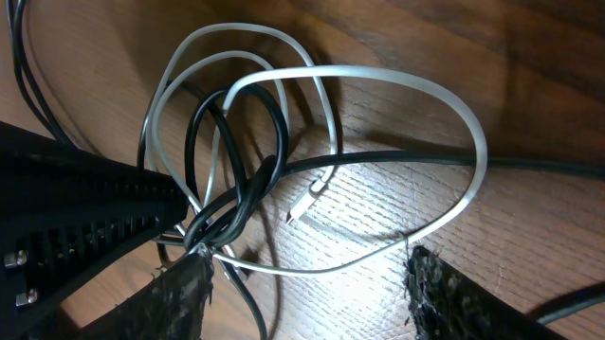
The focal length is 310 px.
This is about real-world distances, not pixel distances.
Measured point to point, pixel <148, 71> and pixel <439, 263> are 18.5 centimetres apart.
Seen from the camera, pixel <246, 29> lies at a depth of 14.4 centimetres.
The camera sees the small plug seen at <309, 203> at a depth of 15.6 centimetres.
The camera sees pixel <413, 133> at a depth of 12.4 centimetres.
